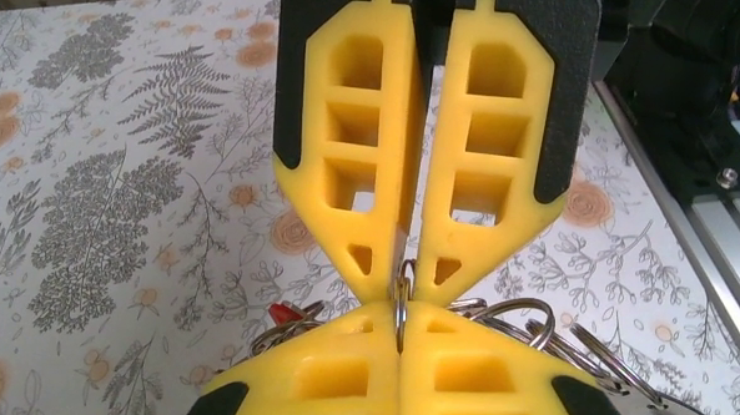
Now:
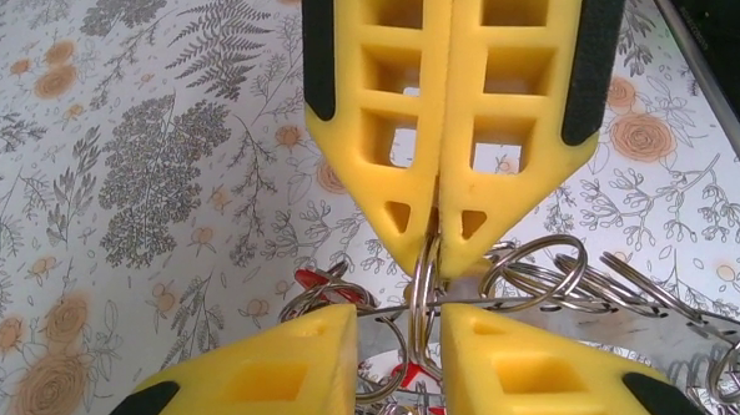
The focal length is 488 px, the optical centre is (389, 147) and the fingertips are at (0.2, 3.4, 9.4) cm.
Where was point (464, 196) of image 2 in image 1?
[442, 243]
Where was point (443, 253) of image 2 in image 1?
[415, 295]
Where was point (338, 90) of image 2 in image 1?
[304, 141]
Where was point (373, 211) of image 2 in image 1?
[337, 253]
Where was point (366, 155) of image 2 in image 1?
[328, 200]
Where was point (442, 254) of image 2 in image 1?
[414, 296]
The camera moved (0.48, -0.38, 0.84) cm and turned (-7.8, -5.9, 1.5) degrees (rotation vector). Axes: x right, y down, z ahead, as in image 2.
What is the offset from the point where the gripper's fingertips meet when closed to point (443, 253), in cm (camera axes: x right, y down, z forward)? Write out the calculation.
Same point in image 1: (415, 295)
Lens distortion: small
Corrected for the turn = (415, 295) rotated by (7.8, 5.9, -1.5) degrees = (467, 225)
Shift in y = 225 - 253 = -28 px
Pixels from centre = 225 - 147 = 78 px
Depth = (focal length * move down - pixels from centre * move ahead) / shift = (488 * (-0.38) - 78 * 0.84) / (-28) = (-185.44 - 65.52) / (-28) = -250.96 / (-28) = 9.0 cm
Right of the camera = (x - centre x) * depth / focal length = (443 - 389) * 9.0 / 488 = 1.0 cm
Down from the camera = (y - centre y) * depth / focal length = (253 - 147) * 9.0 / 488 = 2.0 cm
Offset = (right, down, depth) - fingertips = (1.0, 2.0, 9.0) - (0.2, 3.4, 9.4) = (0.8, -1.4, -0.4) cm
Would closing now pinch that exact spot? maybe
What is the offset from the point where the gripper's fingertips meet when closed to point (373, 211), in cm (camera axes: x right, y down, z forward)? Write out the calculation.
Same point in image 1: (337, 253)
Lens distortion: small
Corrected for the turn = (337, 253) rotated by (7.8, 5.9, -1.5) degrees = (390, 185)
Shift in y = 185 - 211 = -26 px
Pixels from centre = 185 - 147 = 38 px
Depth = (focal length * move down - pixels from centre * move ahead) / shift = (488 * (-0.38) - 38 * 0.84) / (-26) = (-185.44 - 31.92) / (-26) = -217.36 / (-26) = 8.4 cm
Right of the camera = (x - centre x) * depth / focal length = (373 - 389) * 8.4 / 488 = -0.3 cm
Down from the camera = (y - centre y) * depth / focal length = (211 - 147) * 8.4 / 488 = 1.1 cm
Offset = (right, down, depth) - fingertips = (-0.3, 1.1, 8.4) - (0.2, 3.4, 9.4) = (-0.5, -2.3, -1.0) cm
Would closing now pinch that exact spot? no
